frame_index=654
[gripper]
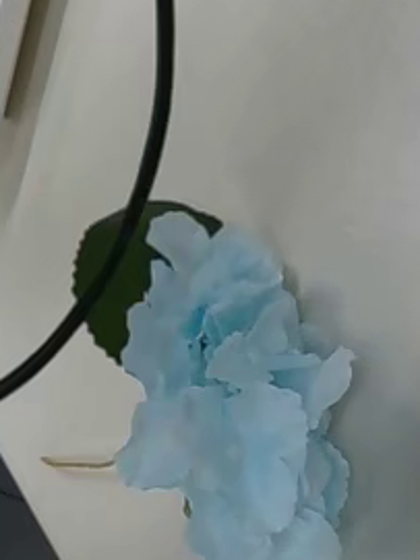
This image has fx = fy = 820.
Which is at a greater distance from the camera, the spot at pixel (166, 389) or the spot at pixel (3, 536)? The spot at pixel (3, 536)
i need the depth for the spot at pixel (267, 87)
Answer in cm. About 40.4 cm
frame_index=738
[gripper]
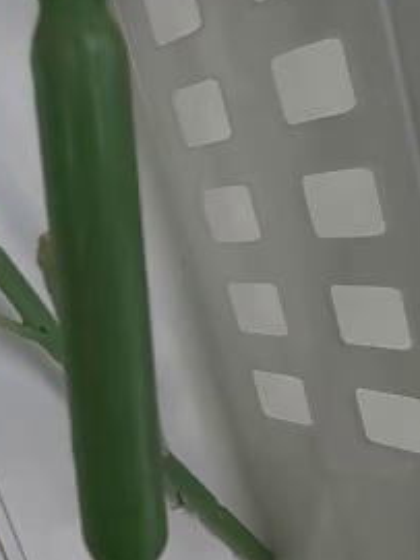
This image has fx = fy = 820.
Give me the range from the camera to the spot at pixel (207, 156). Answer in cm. About 19.9 cm
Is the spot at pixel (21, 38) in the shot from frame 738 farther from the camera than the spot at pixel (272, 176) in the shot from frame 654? No
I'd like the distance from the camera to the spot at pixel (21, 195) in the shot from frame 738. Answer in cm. About 19.6 cm
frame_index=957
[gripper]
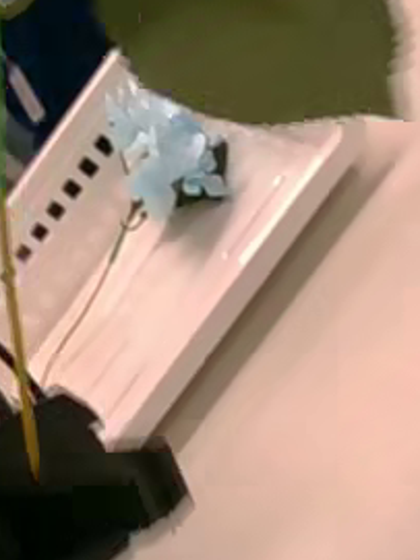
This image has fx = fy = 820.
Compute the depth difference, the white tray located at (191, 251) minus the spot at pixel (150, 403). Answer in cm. About 12.4 cm
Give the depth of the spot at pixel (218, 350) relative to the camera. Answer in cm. About 60.0 cm
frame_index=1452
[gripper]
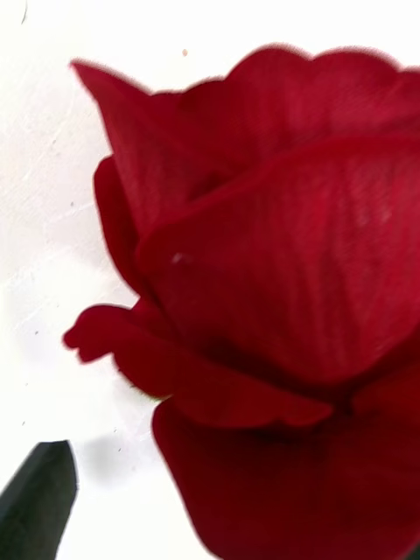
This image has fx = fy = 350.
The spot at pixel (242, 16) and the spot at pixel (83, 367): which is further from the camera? The spot at pixel (83, 367)
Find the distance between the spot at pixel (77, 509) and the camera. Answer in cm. About 13.0 cm
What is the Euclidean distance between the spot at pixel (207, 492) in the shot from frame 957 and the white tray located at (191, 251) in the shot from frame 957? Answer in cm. About 22.8 cm
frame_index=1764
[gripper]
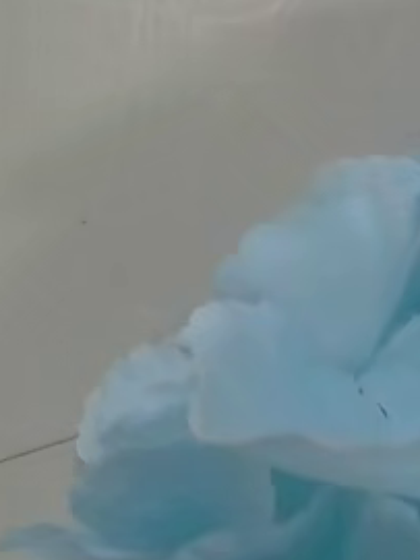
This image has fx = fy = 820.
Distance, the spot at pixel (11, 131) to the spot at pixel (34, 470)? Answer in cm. About 5.3 cm
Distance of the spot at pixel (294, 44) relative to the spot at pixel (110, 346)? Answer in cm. About 5.5 cm
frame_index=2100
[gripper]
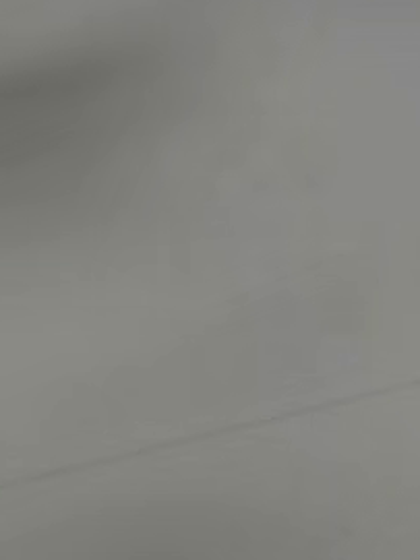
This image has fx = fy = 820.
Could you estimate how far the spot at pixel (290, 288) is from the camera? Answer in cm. About 42.8 cm
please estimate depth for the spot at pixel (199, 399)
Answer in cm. About 40.4 cm
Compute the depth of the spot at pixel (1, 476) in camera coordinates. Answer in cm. About 40.5 cm
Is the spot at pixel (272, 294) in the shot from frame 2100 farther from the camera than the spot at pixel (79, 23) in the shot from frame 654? No
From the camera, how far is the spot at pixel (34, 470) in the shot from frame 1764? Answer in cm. About 12.1 cm
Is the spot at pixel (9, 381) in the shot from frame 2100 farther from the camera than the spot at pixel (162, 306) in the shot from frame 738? Yes
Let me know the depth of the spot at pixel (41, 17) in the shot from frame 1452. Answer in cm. About 9.1 cm
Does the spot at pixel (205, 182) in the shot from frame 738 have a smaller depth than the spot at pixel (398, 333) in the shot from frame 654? Yes
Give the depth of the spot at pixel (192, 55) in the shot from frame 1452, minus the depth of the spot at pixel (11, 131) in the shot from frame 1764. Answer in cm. -3.8 cm
